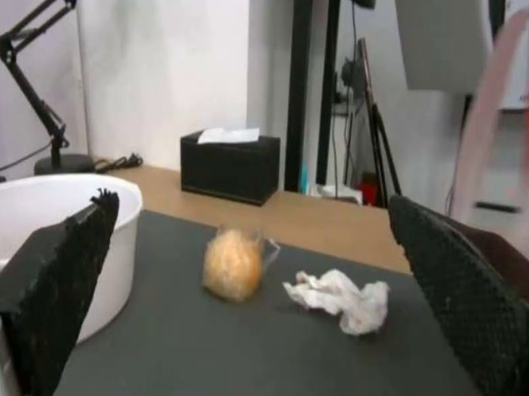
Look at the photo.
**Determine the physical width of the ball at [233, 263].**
approx. 8 centimeters

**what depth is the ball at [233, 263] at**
approx. 40 centimeters

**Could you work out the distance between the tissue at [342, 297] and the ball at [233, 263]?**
approx. 13 centimeters

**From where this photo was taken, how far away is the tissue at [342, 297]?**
approx. 38 centimeters

